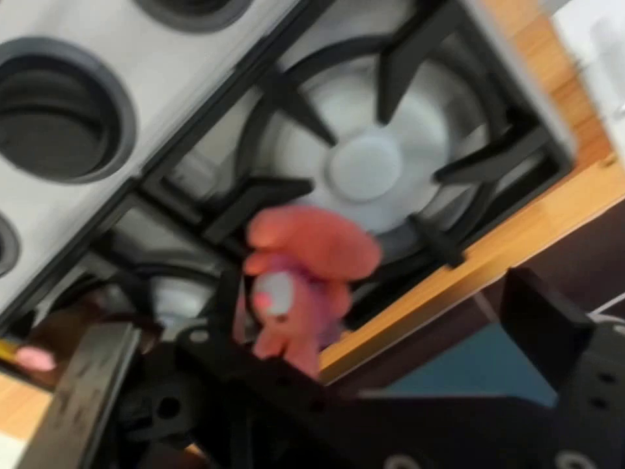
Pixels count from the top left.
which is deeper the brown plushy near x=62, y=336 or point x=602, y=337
The brown plushy near x=62, y=336

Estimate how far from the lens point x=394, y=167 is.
Roughly 7.8 in

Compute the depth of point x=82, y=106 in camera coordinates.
Roughly 6.7 in

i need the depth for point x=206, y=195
Roughly 8.2 in

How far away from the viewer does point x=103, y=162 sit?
Roughly 7.3 in

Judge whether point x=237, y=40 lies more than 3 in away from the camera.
Yes

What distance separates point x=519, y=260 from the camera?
Roughly 10.9 in

